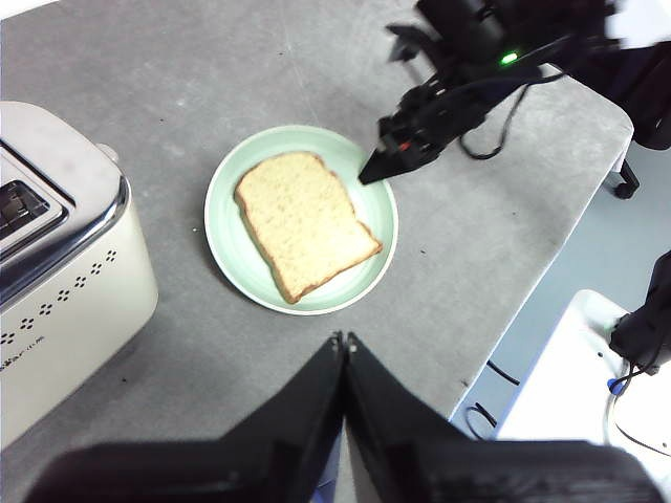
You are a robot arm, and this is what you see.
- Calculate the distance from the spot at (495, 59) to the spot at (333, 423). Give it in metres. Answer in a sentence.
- The Euclidean distance from the spot at (495, 59) to the spot at (333, 423) measures 0.385 metres.
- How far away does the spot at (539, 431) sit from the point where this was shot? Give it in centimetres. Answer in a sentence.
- The distance from the camera to the spot at (539, 431) is 48.0 centimetres.
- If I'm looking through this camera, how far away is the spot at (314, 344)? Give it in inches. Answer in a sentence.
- From the lens, the spot at (314, 344) is about 19.1 inches away.
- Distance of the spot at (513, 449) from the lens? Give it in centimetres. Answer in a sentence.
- Along the camera's viewing axis, the spot at (513, 449) is 5.6 centimetres out.
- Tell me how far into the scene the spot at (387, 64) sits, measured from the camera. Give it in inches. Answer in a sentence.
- The spot at (387, 64) is at a depth of 30.1 inches.
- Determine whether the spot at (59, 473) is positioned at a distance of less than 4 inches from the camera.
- Yes
